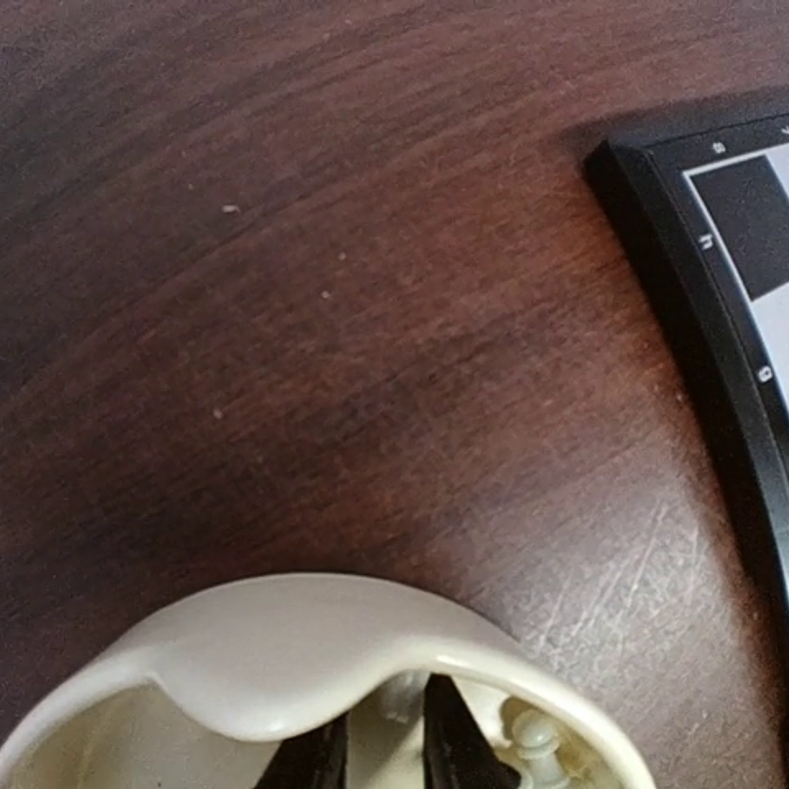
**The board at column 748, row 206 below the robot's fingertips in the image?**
no

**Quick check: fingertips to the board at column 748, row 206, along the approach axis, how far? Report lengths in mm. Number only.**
54

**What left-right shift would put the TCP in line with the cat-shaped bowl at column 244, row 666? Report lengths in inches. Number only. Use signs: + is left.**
+0.7

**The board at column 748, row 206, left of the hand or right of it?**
right

